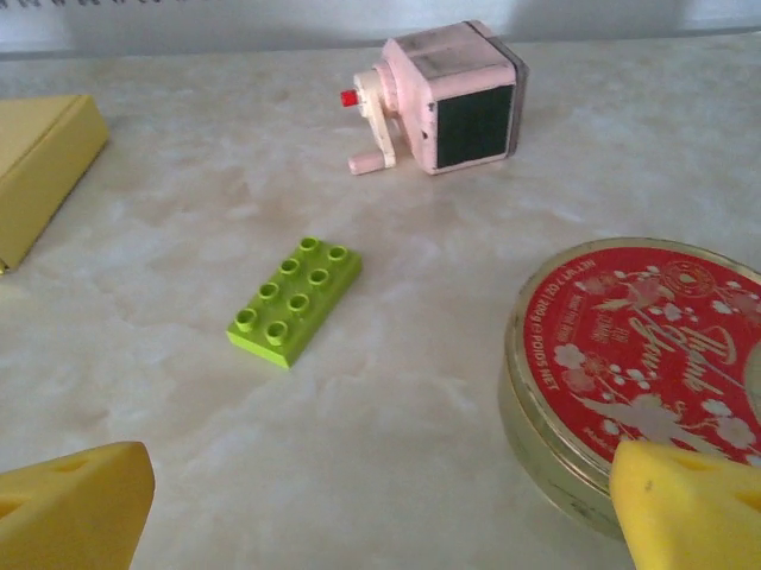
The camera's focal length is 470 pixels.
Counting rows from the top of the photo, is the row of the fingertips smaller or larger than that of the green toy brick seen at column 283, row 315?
Larger.
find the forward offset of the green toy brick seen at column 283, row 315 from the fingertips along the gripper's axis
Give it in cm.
10.8 cm.
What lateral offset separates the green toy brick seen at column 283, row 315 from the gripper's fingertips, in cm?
Left by 4.2 cm.
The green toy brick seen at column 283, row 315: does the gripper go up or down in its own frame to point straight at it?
Down.
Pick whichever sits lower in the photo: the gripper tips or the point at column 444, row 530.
The point at column 444, row 530.
